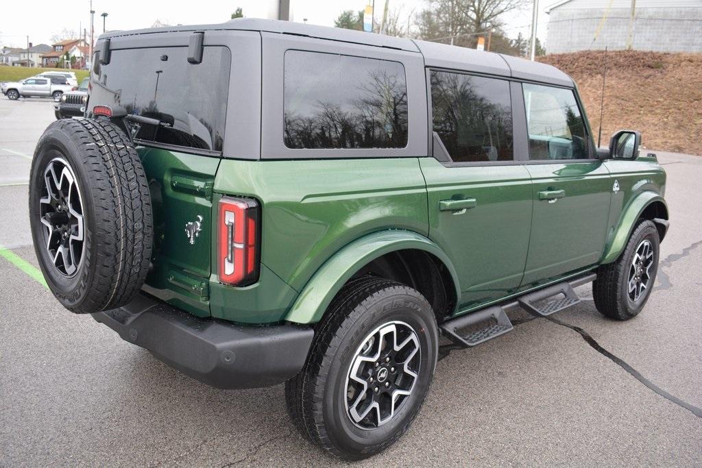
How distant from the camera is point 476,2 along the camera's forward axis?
44469mm

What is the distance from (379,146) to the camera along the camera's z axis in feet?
9.51

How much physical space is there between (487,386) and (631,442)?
2.75 feet

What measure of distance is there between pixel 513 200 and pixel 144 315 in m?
2.11

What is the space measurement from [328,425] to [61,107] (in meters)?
13.4

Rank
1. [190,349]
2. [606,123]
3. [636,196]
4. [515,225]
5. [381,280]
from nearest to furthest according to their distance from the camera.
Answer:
[190,349]
[381,280]
[515,225]
[636,196]
[606,123]

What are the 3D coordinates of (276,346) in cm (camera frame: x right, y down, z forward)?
(-30, 46, 246)

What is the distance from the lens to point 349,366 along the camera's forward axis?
2691mm

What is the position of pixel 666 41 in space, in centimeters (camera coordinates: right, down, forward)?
(1900, -1162, 3641)

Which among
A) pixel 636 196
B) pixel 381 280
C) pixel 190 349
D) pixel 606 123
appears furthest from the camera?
pixel 606 123

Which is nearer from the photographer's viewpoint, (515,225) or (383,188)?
(383,188)

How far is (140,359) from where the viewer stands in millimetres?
3771

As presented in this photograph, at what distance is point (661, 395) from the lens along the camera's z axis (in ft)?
12.0

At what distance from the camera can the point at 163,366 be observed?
3693mm

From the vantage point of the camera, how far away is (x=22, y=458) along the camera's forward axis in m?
2.73

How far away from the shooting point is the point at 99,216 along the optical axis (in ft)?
7.74

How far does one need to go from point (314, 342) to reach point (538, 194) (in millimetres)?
1805

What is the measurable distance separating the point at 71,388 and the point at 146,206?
1518 mm

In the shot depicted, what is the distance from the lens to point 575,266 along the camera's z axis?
4270mm

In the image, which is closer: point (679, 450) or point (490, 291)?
point (679, 450)

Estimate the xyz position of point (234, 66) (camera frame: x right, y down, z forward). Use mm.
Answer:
(-475, -683, 2455)

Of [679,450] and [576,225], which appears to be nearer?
[679,450]

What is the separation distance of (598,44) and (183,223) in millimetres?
41196
